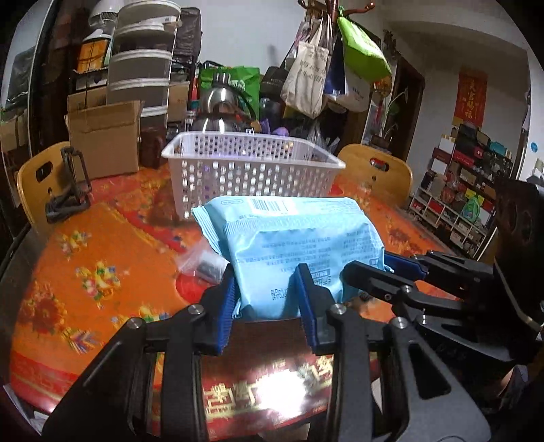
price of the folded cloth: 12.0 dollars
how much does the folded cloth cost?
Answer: the folded cloth costs 12.0 dollars.
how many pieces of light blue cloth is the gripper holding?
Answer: just one
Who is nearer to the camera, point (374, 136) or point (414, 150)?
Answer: point (374, 136)
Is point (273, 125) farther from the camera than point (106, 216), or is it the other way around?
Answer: point (273, 125)
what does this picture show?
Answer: a robot gripper holding a light blue cloth over a table with a floral cover in a cluttered room.
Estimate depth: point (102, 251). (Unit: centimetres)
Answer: approx. 24.4 cm
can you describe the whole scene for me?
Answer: a black robot gripper is holding a folded light blue cloth above a table with a shiny orange and red floral cover. behind it there's a white basket, a metal kettle, a cardboard box and a stack of grey containers. bags hang in the background, and there's a cluttered shelf off to the right.
